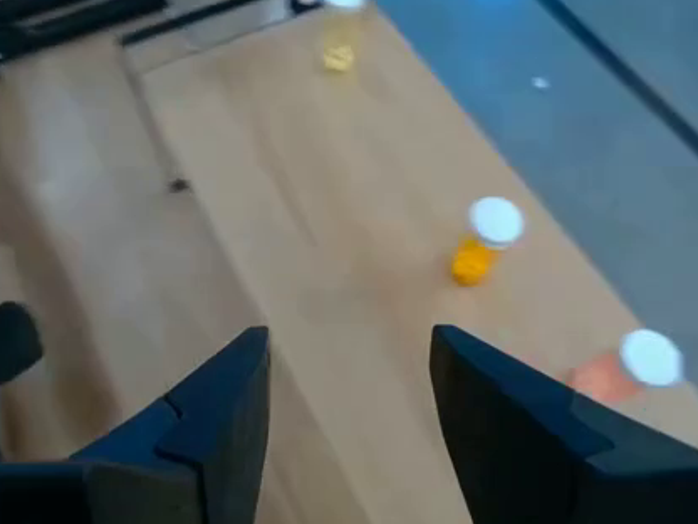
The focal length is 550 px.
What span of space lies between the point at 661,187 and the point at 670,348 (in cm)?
159.7

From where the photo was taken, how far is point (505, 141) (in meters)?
1.664

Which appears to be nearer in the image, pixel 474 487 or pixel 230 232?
pixel 474 487

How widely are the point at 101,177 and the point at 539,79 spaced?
1.616 meters

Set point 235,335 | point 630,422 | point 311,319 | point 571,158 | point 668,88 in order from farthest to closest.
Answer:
point 668,88
point 571,158
point 235,335
point 311,319
point 630,422

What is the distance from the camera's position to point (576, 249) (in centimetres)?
35.5

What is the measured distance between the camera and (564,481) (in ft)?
0.211

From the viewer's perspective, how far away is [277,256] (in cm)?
33.1

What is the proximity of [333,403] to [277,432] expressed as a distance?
15.0cm

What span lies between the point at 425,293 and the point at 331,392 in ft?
0.273

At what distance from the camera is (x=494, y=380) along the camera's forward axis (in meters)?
0.082

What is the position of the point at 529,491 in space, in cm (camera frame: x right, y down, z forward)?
(2.3, 2.9, 7.2)

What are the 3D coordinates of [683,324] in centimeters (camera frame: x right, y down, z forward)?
(85.7, 16.1, 145.9)

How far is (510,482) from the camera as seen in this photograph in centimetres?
7.7

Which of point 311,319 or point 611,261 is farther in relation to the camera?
point 611,261

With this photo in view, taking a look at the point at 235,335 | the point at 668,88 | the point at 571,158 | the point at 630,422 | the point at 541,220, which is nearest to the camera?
the point at 630,422

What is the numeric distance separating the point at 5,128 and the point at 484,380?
1.955 ft

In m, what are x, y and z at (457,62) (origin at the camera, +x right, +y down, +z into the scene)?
(0.349, -0.648, 1.789)

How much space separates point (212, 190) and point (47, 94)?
13.05 inches

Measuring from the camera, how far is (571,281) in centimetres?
34.5

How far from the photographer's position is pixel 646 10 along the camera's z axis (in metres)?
1.975

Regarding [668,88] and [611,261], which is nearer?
[611,261]

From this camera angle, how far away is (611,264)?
1.516 m
